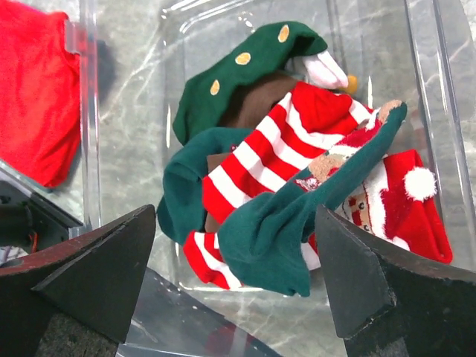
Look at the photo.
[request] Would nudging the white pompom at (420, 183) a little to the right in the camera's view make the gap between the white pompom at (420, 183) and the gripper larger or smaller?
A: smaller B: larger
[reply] B: larger
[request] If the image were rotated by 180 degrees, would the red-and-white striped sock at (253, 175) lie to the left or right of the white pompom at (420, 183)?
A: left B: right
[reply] B: right
